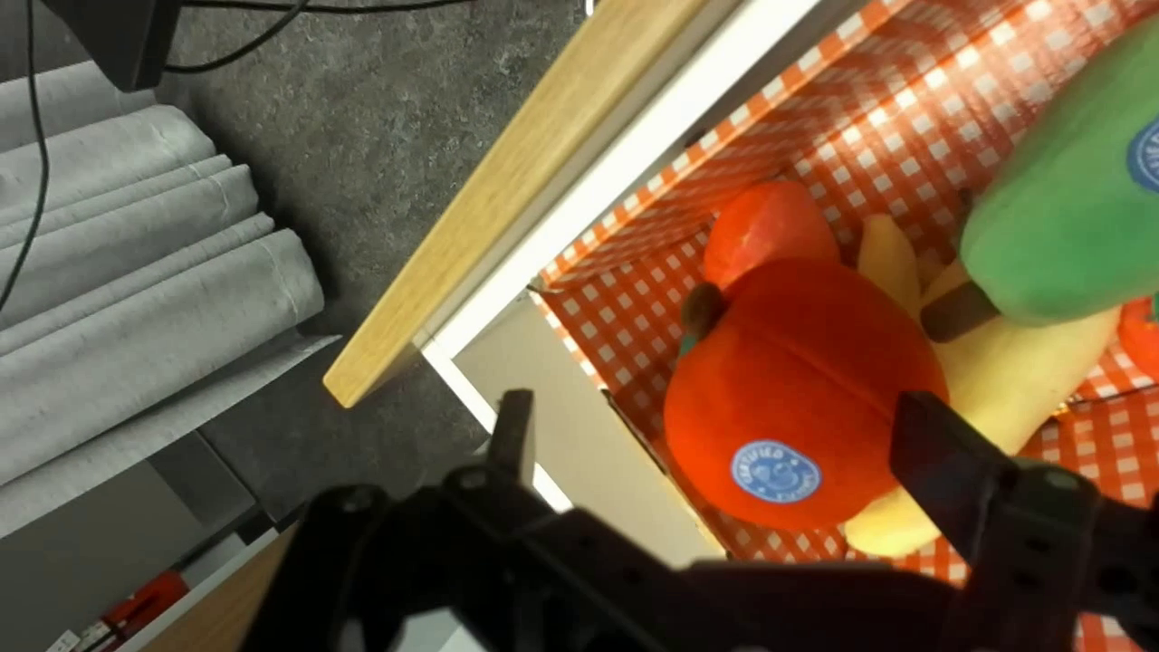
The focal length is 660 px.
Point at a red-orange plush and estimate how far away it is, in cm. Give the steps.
Position in the image: (810, 354)
Opposite edges: (726, 512), (879, 290)
Size in the image = √((879 - 726)² + (512 - 290)²) = 270 px
Physical size ≈ 7.4 cm
Distance from the camera = focal length · physical size / size in the image = 660 · 7.4 / 270 = 18.1 cm
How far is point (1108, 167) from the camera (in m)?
0.145
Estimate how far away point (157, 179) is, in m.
1.489
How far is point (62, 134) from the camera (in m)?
1.433
